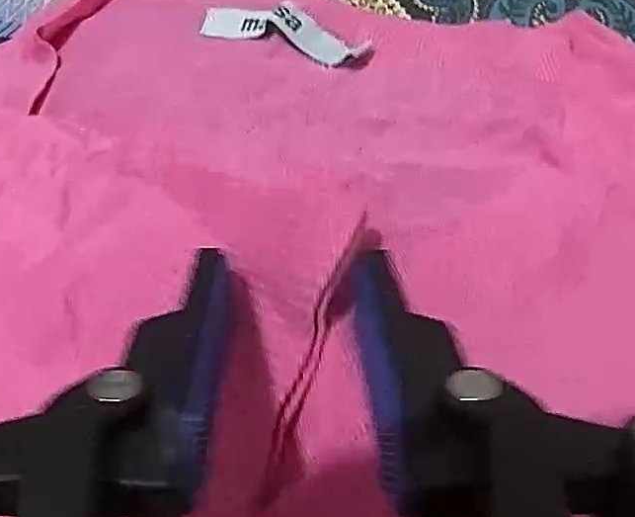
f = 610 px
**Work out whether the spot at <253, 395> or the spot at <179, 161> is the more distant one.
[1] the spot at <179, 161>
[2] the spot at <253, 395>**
1

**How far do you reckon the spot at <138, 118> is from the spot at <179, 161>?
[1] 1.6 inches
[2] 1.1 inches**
2

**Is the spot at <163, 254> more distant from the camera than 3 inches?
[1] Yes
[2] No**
1

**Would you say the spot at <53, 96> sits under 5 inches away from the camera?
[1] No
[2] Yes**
1

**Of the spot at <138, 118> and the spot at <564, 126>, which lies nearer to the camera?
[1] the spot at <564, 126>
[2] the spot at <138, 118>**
1

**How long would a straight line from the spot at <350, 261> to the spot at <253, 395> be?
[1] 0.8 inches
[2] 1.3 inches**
2

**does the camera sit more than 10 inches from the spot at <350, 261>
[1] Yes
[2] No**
2

